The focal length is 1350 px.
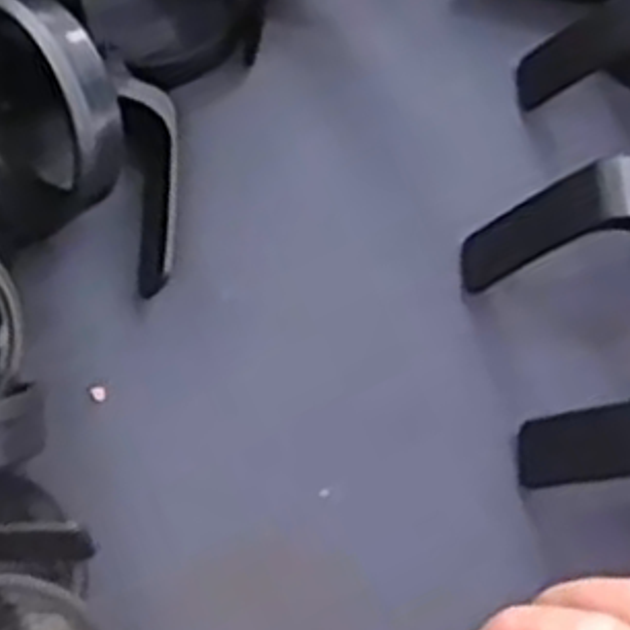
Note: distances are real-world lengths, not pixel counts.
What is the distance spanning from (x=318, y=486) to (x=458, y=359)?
2.50 inches

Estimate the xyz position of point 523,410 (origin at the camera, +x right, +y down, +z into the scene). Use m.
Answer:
(0.067, 0.031, 0.433)

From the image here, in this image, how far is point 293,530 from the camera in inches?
16.59

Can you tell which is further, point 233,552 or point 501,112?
point 501,112

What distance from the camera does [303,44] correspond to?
0.491 metres

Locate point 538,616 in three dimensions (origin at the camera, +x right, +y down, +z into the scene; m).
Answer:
(0.059, 0.080, 0.357)

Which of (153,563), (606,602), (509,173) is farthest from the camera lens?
(509,173)

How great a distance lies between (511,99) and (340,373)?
0.401 ft

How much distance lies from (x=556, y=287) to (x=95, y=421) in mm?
160

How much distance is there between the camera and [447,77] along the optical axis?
0.489m

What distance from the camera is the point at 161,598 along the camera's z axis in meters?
0.412

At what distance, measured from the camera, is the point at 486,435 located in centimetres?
43.2

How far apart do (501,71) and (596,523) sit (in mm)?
170

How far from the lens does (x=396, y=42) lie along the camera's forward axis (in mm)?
493

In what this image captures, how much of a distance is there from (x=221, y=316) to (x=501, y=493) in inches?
4.31

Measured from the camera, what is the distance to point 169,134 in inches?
17.94

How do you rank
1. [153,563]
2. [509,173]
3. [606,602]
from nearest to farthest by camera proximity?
[606,602]
[153,563]
[509,173]

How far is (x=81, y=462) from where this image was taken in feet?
1.412

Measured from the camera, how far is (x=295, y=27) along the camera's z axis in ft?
1.618

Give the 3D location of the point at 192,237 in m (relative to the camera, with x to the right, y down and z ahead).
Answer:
(-0.042, -0.026, 0.461)

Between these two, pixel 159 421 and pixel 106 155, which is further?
pixel 159 421

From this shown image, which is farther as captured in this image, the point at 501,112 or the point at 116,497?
the point at 501,112

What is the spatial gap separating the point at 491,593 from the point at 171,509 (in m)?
0.103
